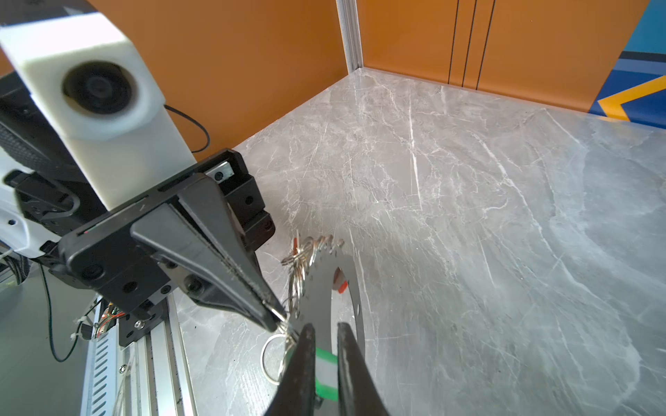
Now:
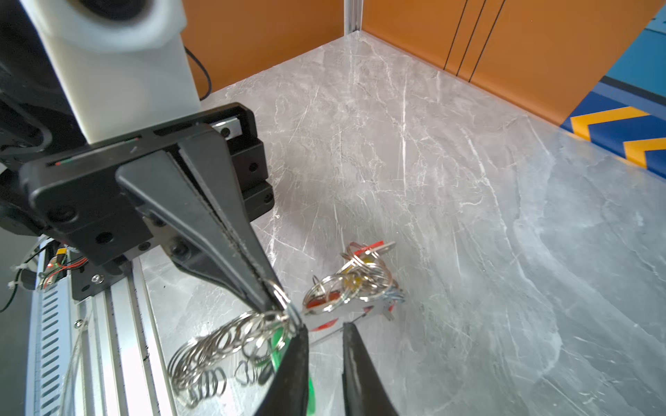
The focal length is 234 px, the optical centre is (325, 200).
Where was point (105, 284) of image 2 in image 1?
[146, 329]
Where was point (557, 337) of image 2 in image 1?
[632, 351]
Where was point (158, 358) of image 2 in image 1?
[189, 400]
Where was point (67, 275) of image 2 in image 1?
[116, 323]
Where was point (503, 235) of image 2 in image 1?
[538, 237]
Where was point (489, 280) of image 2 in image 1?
[531, 288]
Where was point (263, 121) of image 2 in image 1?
[279, 162]
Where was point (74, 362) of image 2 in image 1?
[118, 407]
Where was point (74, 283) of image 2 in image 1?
[121, 330]
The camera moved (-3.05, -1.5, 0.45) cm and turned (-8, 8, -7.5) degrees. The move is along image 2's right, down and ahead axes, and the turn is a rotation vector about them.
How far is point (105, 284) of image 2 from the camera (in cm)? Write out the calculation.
In image 1: (146, 329)
Lens distortion: small, but non-square pixels can throw off triangulation
Depth ≈ 32.1 cm
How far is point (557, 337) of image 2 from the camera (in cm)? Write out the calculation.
In image 1: (632, 351)
Lens distortion: small, but non-square pixels can throw off triangulation
Depth ≈ 25.9 cm
